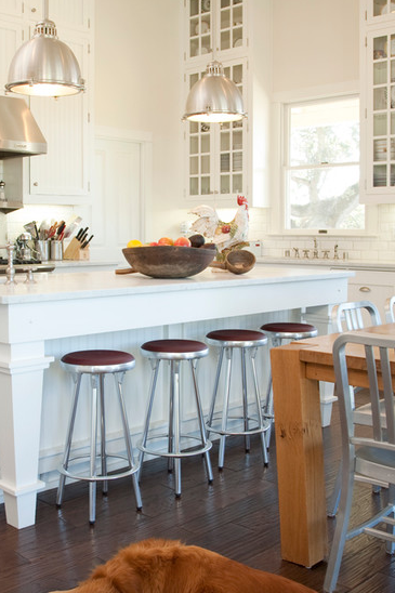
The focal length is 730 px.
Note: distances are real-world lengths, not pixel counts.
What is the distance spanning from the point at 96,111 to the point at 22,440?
484 cm

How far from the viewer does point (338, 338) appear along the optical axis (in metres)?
2.27

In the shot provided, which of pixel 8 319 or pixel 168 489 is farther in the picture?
pixel 168 489

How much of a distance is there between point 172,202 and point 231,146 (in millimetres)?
890

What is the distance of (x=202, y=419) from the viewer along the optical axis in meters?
3.54

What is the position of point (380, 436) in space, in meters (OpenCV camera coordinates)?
(0.57, 0.44, 2.32)

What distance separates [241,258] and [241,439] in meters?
1.06

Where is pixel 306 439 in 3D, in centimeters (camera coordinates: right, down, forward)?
(38, 50, 257)

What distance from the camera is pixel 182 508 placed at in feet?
10.2

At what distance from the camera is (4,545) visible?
268 centimetres

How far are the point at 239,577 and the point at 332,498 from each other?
1.33 metres

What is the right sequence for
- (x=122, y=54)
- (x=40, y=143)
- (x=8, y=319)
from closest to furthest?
(x=8, y=319) < (x=40, y=143) < (x=122, y=54)

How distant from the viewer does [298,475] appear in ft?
8.46

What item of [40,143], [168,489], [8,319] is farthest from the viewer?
[40,143]

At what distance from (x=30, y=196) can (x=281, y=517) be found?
4.35 meters

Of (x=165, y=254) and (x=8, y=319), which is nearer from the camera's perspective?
(x=8, y=319)

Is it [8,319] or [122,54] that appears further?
[122,54]

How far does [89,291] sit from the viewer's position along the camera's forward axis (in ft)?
10.1

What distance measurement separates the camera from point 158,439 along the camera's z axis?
12.9ft

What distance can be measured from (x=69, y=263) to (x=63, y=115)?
1.36 meters

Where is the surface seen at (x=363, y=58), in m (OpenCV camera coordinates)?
(1.40, -2.01, 6.42)

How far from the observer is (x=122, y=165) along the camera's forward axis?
7394mm

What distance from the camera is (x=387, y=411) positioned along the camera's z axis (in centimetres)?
224
